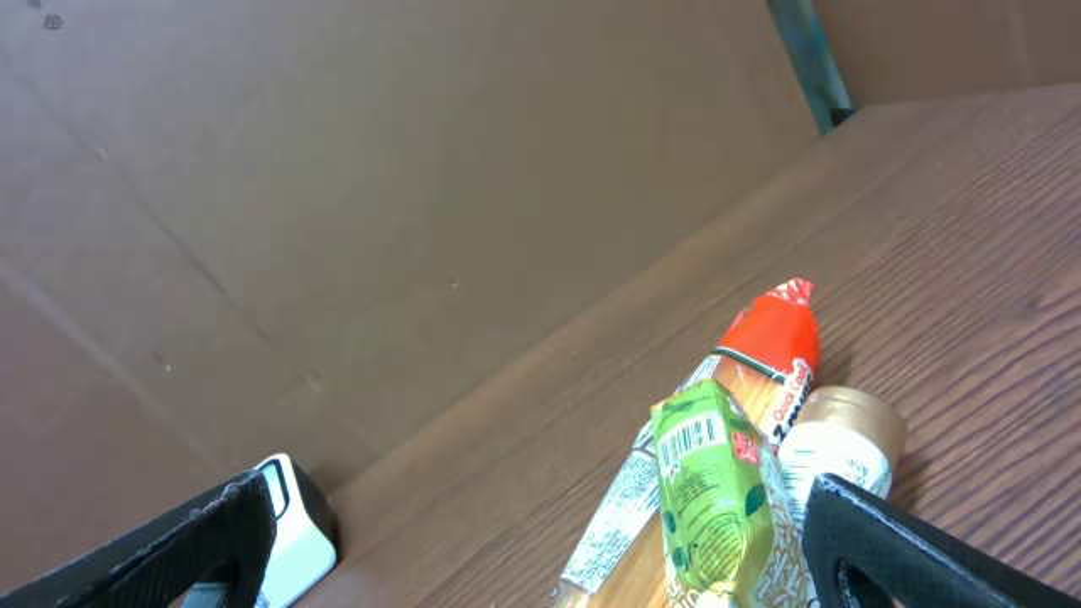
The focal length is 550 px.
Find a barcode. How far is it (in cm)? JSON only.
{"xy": [696, 433], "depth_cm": 23.8}
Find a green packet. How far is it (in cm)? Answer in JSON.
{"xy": [733, 556], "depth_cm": 19.1}
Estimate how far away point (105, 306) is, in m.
0.55
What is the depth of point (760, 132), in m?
0.66
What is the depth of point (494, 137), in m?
0.59
